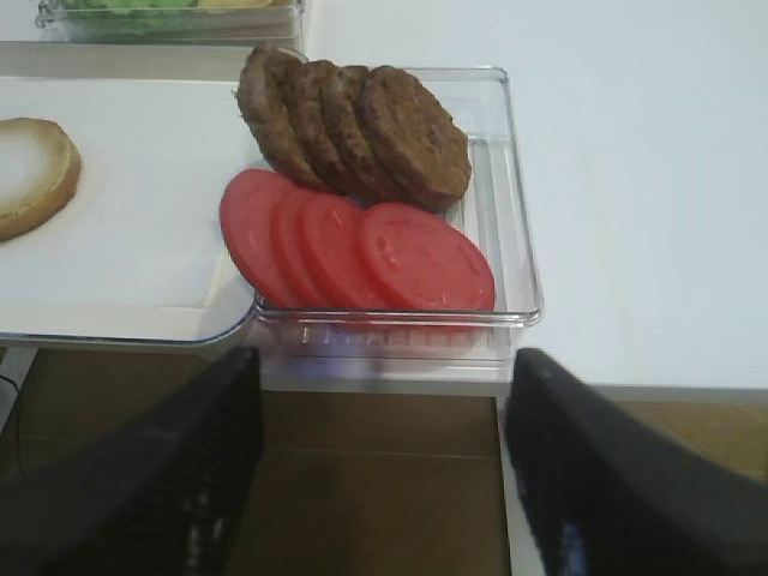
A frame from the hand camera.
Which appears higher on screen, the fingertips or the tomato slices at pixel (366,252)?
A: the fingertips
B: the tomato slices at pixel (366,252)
B
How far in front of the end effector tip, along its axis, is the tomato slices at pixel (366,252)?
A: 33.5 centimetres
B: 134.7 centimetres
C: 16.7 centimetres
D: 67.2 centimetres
C
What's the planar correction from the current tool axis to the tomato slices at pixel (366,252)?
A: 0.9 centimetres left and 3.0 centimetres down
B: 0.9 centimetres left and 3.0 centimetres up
A
